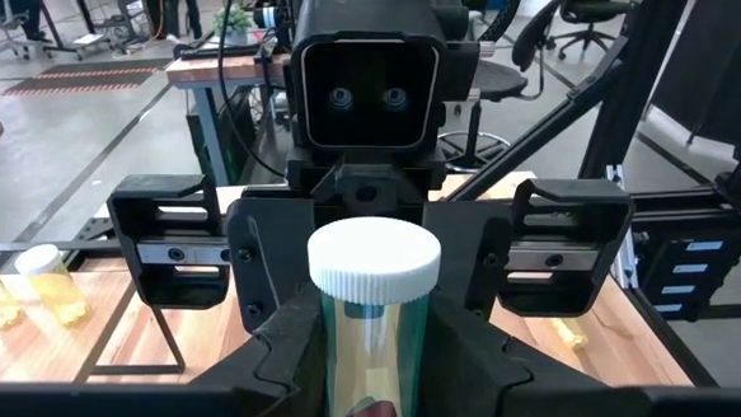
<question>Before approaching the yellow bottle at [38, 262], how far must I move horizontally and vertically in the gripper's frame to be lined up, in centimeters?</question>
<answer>left by 21.7, down by 6.1</answer>
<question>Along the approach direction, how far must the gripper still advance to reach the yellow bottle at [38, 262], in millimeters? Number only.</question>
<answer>161</answer>
